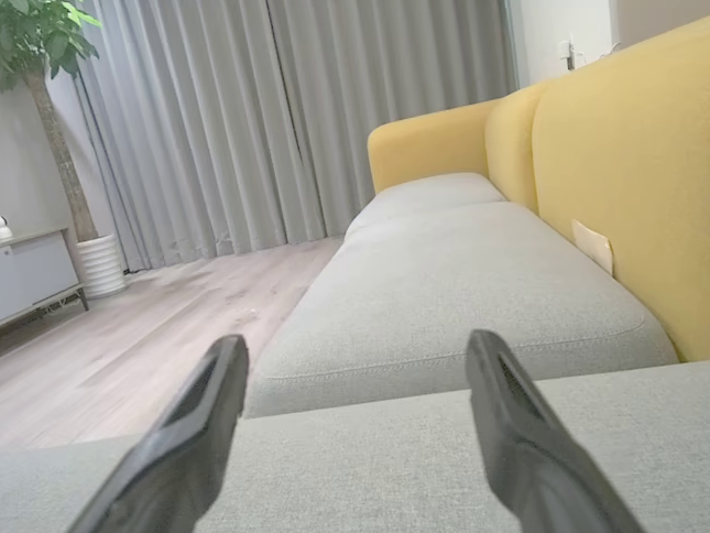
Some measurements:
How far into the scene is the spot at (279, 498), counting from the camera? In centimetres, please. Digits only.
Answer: 36.1
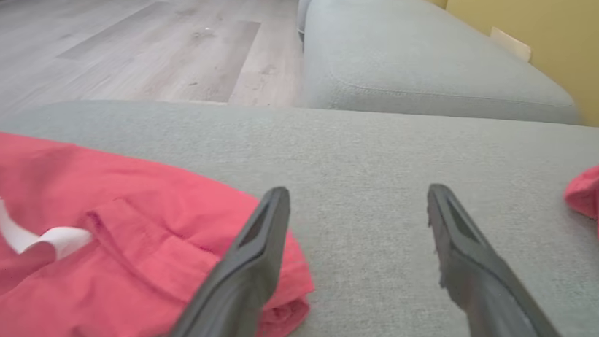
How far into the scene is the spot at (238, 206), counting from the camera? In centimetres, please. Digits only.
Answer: 23.7
